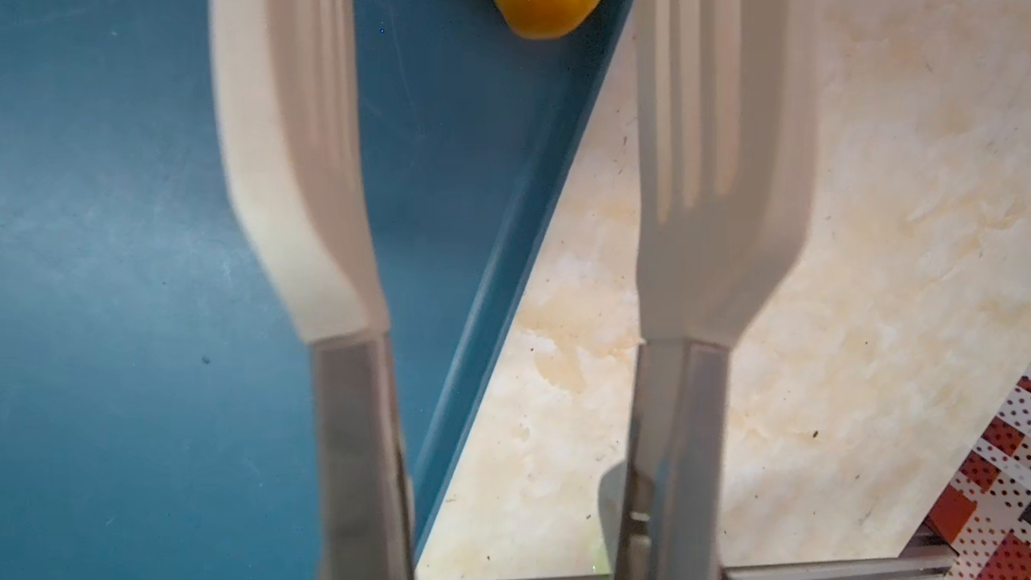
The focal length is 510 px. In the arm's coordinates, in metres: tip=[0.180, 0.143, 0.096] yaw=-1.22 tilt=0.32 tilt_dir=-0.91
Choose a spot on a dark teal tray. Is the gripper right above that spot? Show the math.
Dark teal tray: pixel (48, 441)
Spot straight below the gripper: (438, 323)
Gap right in the image ≈ -0.110 m
Gap up in the image ≈ -0.017 m
Image right, in the arm's axes = (cos(yaw), sin(yaw)) = (cos(-1.22), sin(-1.22)) = (0.344, -0.939)
Image up, in the arm's axes = (-sin(yaw), cos(yaw)) = (0.939, 0.344)
Move = gap right × image right + gap up × image up = -0.110 × (0.344, -0.939) + (-0.017) × (0.939, 0.344) = (-0.054, 0.097) m
New position = tip + move = (0.180, 0.143) + (-0.054, 0.097) = (0.126, 0.240) m
Distance to move = √((-0.054)² + 0.097²) = 0.111 m
Lined up (within 0.02 m)? 0.111 ≥ 0.02, so no
